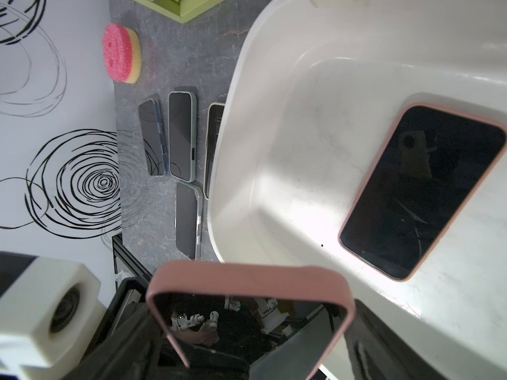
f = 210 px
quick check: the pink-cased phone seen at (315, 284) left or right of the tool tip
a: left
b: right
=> b: right
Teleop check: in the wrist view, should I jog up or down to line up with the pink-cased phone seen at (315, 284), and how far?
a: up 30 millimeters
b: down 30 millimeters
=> a: up 30 millimeters
